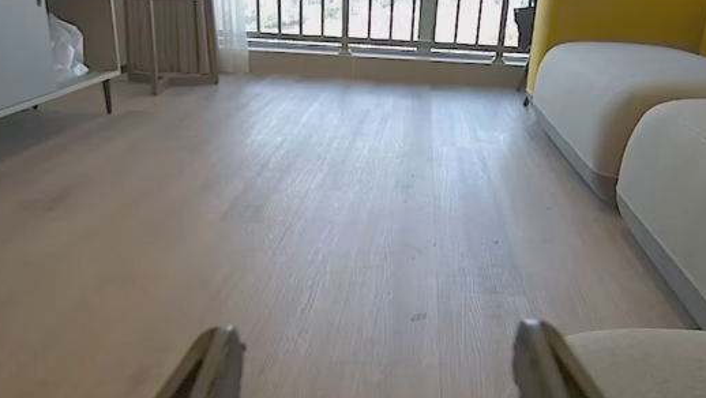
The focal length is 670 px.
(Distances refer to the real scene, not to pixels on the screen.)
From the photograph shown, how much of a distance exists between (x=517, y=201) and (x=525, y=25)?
1499mm

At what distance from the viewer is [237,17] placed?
10.797ft

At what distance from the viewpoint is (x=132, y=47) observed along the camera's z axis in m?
2.980

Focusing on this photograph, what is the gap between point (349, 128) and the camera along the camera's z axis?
7.877ft

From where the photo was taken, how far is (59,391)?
38.29 inches

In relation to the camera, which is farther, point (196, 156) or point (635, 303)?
point (196, 156)

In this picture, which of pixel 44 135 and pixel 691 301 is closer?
pixel 691 301

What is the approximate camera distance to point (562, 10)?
2457 millimetres

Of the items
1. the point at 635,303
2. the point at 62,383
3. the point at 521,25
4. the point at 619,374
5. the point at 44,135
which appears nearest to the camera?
the point at 619,374

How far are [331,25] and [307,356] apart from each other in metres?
2.697

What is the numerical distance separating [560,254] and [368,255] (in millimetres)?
420

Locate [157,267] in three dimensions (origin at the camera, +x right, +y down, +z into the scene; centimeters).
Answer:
(-39.2, 13.9, 135.8)

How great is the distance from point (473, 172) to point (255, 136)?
0.773m

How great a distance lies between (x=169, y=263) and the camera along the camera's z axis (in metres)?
1.371

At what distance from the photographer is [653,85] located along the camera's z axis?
1573 millimetres

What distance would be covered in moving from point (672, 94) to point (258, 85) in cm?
197.0

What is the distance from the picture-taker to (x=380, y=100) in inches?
111.66

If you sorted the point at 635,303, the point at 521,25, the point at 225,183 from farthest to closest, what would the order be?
the point at 521,25 → the point at 225,183 → the point at 635,303

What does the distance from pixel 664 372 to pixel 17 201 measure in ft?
5.325

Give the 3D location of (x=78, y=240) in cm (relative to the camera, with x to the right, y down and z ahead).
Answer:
(-59.3, 9.1, 146.6)

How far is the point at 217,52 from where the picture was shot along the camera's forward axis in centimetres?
318.9

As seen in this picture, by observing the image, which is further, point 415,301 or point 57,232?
point 57,232

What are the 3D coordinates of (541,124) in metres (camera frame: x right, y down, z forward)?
(0.663, -0.259, 2.353)
